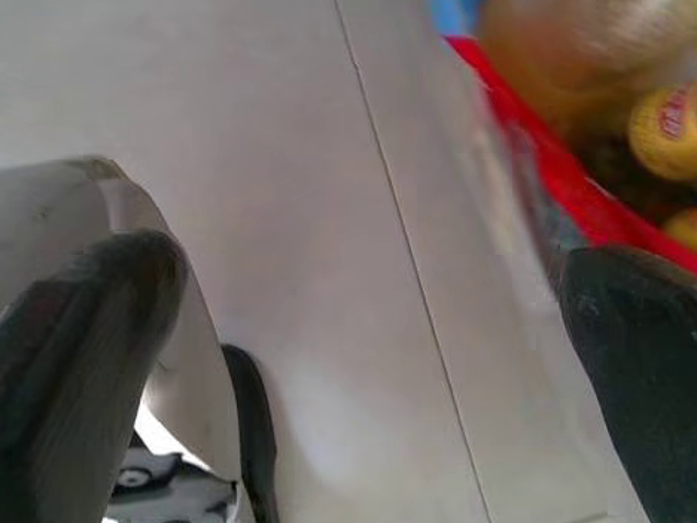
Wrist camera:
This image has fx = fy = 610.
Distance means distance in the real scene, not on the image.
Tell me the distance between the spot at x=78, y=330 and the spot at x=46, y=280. Roughly 1.2cm in a straight line.
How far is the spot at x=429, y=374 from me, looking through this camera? Its depth is about 54.2cm.
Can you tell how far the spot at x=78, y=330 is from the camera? I'd estimate 6.8cm.
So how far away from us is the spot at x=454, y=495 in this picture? That's 53.5cm.
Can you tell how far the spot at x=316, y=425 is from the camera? Depth: 53.8cm.
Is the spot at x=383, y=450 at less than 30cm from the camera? no
